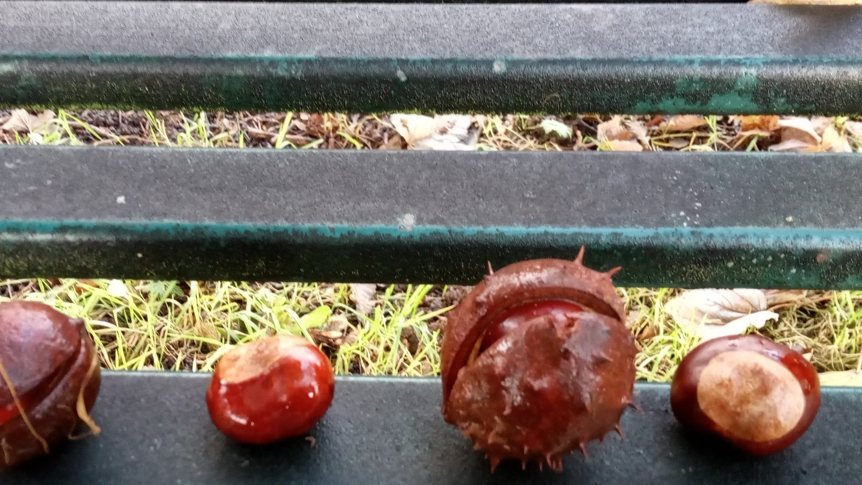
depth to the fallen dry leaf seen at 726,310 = 571 mm.
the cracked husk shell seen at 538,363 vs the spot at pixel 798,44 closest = The cracked husk shell seen at 538,363.
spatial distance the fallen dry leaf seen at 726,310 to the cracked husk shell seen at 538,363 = 274 mm.
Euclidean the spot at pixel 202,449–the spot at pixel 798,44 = 227 mm.
